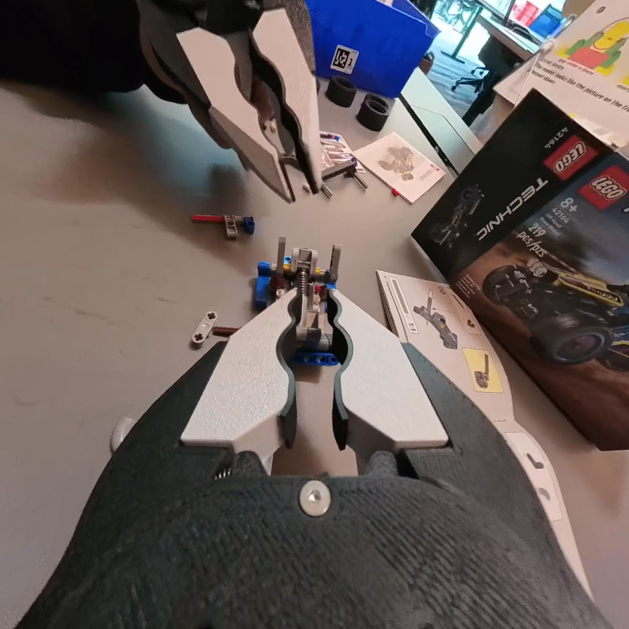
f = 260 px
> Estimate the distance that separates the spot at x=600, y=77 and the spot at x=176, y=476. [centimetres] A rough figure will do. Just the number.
47
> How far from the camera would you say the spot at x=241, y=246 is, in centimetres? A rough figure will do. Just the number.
21
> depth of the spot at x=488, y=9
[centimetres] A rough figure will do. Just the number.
333
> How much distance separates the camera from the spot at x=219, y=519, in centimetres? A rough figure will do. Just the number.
5
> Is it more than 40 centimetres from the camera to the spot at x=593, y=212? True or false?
false
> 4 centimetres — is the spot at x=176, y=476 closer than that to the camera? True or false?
false
